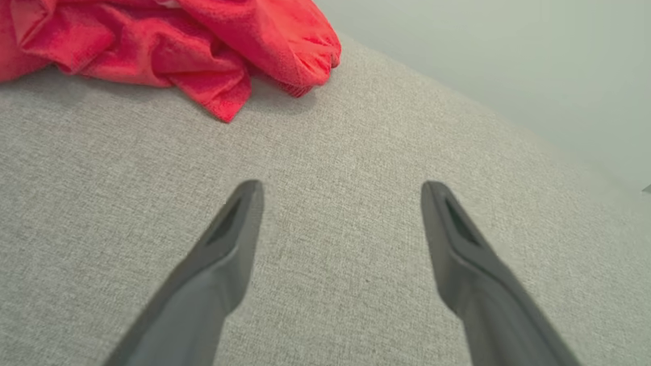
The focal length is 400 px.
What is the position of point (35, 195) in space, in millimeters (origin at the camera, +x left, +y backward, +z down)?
(131, -176, 6)

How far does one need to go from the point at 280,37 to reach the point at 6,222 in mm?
164

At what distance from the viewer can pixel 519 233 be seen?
29.4cm

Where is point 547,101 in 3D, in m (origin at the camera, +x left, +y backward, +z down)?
(-0.424, -0.738, -0.157)

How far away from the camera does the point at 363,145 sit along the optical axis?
28.3cm

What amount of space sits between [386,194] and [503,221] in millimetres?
102

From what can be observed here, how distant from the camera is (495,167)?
1.137ft

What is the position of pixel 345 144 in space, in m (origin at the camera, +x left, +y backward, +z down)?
(-0.014, -0.275, -0.027)

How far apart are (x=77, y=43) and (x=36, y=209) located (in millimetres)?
84

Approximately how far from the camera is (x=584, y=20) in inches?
25.01

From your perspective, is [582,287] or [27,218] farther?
[582,287]

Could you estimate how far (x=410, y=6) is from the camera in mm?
666

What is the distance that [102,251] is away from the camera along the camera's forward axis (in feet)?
0.57

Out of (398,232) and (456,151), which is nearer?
(398,232)

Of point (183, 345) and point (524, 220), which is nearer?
point (183, 345)

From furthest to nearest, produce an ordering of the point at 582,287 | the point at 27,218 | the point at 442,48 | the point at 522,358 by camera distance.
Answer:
1. the point at 442,48
2. the point at 582,287
3. the point at 27,218
4. the point at 522,358

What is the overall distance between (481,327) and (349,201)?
0.17 meters

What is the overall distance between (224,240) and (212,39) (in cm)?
17.7

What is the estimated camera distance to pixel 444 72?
0.73 m

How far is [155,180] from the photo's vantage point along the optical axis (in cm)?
20.1

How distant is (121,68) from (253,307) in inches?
5.78

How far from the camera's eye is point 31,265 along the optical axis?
0.16m

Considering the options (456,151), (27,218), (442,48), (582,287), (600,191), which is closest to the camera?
(27,218)
